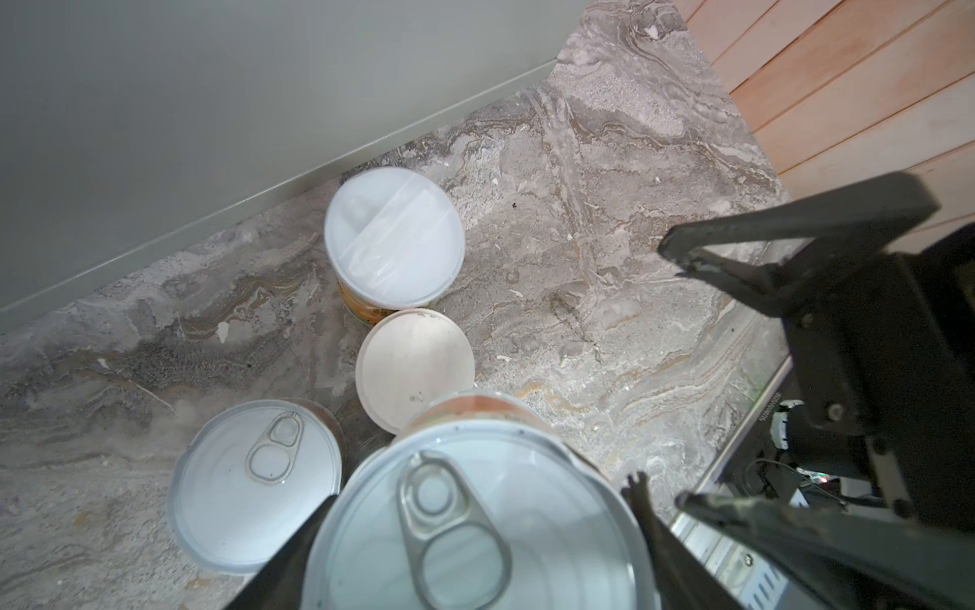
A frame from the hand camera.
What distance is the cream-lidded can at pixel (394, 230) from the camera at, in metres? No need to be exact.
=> 0.19 metres
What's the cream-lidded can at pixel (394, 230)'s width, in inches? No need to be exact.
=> 3 inches
